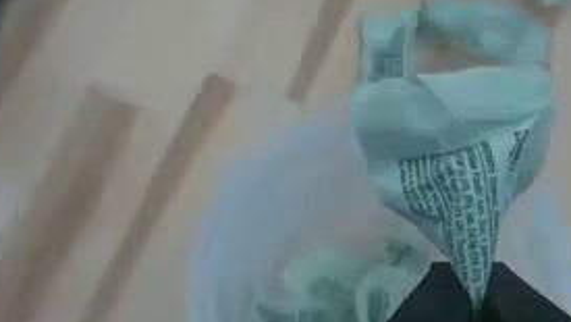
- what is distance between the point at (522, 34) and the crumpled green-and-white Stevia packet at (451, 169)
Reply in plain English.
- approx 216 mm
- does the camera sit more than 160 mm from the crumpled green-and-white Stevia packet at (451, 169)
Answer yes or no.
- No
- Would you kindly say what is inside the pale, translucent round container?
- Crumpled green packets.
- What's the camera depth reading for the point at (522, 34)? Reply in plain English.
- About 292 mm from the camera.
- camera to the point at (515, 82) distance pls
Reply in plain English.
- It's about 105 mm away.
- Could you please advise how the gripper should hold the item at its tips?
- Pinch it gently to avoid tearing.
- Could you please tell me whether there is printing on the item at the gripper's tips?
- Yes, there is dark printing on it.
